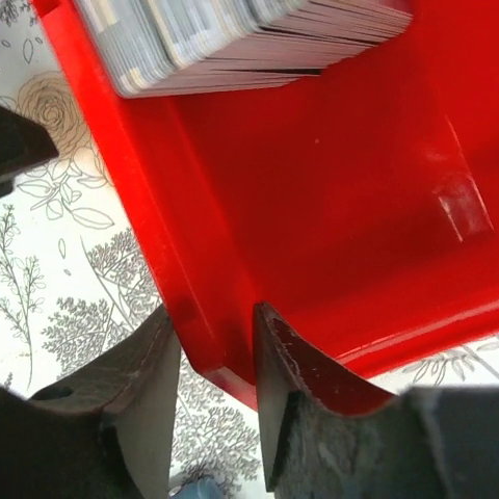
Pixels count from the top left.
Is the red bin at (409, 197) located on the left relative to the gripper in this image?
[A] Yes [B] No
[B] No
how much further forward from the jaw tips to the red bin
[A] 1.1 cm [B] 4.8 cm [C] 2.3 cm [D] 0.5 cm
[B] 4.8 cm
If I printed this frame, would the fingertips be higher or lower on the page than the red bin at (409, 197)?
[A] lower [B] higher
[A] lower
